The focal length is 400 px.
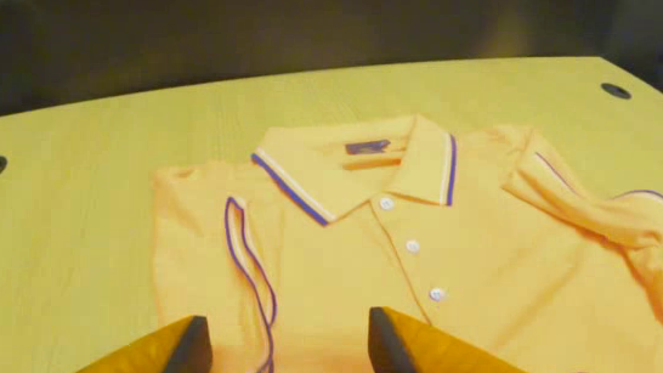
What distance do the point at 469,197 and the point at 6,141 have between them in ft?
1.673

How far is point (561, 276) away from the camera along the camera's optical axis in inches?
8.95

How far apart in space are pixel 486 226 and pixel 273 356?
17.7cm

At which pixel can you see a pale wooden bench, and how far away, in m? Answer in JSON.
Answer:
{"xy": [54, 225], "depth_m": 0.259}

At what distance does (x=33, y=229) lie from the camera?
0.827 ft

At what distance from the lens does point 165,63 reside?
1.434 ft

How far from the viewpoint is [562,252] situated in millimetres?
243

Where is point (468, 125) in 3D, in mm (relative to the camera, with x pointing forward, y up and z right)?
(389, 70, 146)

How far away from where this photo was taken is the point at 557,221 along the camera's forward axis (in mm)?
266

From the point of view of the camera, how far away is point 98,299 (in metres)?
0.211

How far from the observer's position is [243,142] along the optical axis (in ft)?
1.182

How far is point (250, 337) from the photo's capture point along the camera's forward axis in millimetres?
203

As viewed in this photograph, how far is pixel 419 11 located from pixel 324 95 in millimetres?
192

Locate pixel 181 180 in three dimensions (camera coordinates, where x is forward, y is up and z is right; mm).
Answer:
(299, 4, -122)

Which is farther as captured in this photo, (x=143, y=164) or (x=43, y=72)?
(x=43, y=72)

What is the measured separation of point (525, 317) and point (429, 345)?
125 mm

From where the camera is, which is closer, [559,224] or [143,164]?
[559,224]

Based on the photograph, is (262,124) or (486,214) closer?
(486,214)
